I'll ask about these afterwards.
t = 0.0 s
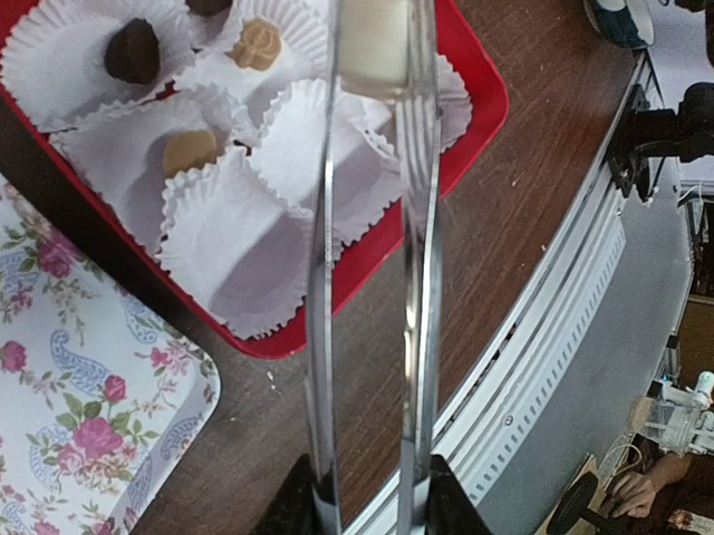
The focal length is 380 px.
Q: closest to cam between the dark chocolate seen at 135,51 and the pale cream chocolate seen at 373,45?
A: The pale cream chocolate.
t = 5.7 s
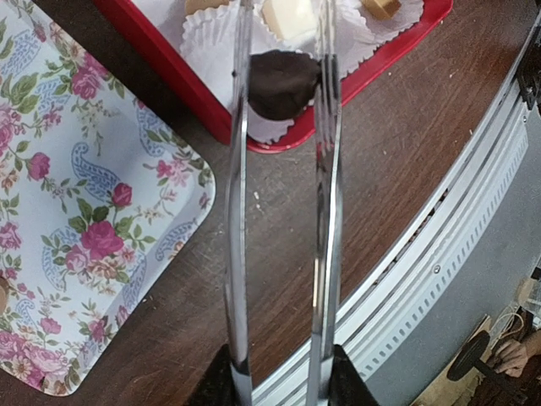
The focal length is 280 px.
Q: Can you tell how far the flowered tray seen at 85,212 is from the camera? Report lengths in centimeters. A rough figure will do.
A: About 14 cm.
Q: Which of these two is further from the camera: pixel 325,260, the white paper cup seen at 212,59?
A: The white paper cup seen at 212,59.
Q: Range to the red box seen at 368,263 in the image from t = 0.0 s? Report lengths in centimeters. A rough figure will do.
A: About 15 cm.
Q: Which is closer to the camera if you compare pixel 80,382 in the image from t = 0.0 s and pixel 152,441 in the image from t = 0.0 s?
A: Pixel 80,382 in the image from t = 0.0 s.
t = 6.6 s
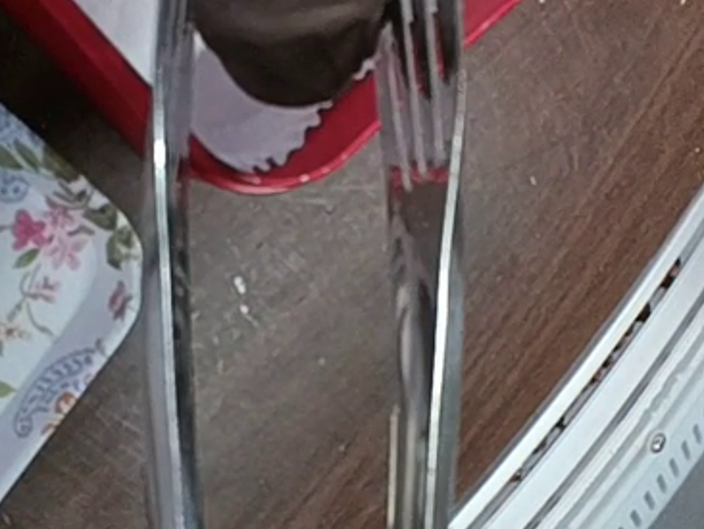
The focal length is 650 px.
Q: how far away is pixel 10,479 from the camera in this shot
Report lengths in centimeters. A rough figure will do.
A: About 14 cm.
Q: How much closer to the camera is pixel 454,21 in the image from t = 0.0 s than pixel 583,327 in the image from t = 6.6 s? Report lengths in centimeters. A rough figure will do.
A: 9 cm.
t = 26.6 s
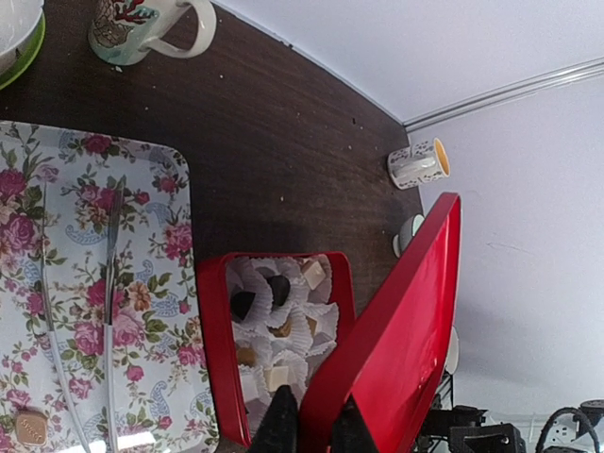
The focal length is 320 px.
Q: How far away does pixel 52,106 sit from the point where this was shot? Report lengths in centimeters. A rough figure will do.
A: About 20 cm.
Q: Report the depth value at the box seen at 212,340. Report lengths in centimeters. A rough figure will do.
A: About 26 cm.
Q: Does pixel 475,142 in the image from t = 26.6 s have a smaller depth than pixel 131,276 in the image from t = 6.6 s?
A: No.
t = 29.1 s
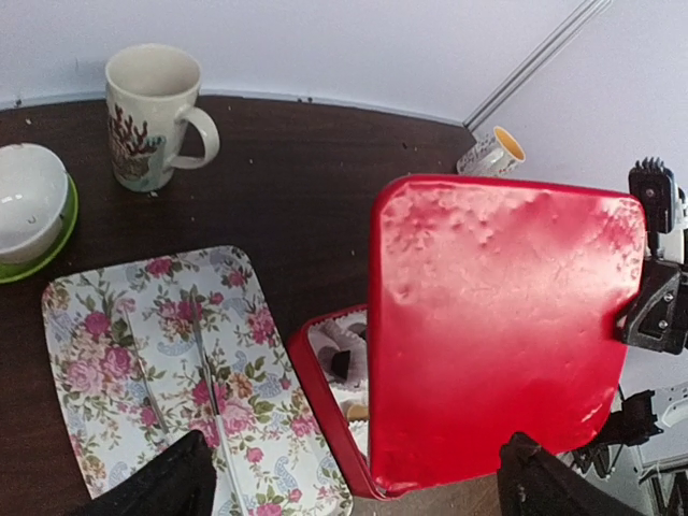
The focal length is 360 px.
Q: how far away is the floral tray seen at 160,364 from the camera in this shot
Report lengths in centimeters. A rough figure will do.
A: About 28 cm.
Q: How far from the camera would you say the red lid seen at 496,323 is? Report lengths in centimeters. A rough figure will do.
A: About 17 cm.
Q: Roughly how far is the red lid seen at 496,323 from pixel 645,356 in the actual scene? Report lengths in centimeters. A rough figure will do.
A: About 78 cm.
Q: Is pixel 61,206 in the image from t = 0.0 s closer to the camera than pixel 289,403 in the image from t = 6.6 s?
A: Yes.
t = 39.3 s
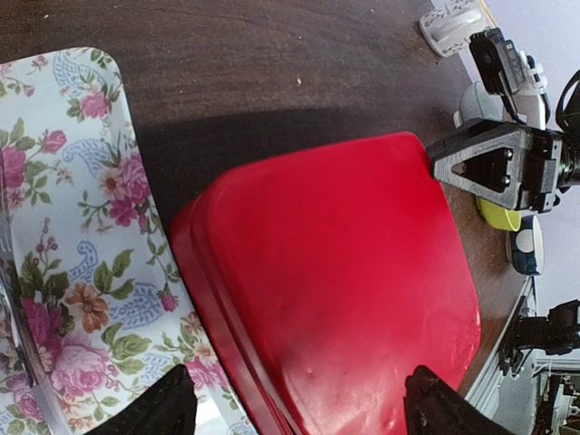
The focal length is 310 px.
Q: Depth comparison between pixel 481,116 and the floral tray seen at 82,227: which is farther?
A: Pixel 481,116.
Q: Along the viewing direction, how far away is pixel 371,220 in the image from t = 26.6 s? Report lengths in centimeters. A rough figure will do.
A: About 57 cm.
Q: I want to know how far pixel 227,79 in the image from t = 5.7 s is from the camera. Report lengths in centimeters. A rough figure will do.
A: About 14 cm.
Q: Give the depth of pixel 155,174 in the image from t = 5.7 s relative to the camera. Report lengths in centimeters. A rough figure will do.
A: About 15 cm.
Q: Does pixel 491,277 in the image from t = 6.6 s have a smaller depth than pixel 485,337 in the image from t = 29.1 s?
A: No.
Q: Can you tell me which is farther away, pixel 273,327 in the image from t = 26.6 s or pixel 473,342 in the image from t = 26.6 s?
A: Pixel 473,342 in the image from t = 26.6 s.
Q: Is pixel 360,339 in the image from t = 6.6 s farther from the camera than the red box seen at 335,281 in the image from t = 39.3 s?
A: Yes.
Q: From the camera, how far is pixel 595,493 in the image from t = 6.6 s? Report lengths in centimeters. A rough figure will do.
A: About 27 cm.
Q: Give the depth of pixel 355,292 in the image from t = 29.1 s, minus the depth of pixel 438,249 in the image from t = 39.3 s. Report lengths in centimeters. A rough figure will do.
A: 24 cm.
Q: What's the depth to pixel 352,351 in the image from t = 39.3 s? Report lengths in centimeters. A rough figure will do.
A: About 13 cm.
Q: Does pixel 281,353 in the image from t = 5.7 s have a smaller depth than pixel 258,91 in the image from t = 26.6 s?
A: Yes.
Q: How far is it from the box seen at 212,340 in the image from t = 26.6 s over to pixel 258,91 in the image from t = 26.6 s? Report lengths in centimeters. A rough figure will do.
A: About 33 cm.
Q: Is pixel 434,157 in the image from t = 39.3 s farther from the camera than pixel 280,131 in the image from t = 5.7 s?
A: Yes.
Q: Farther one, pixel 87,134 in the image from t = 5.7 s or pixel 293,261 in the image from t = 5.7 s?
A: Pixel 293,261 in the image from t = 5.7 s.
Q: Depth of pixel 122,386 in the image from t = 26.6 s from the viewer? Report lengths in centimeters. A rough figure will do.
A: About 21 cm.
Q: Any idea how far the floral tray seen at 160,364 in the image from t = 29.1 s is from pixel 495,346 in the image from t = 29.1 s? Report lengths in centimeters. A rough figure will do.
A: About 27 cm.
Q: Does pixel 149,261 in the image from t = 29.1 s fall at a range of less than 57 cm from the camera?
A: Yes.
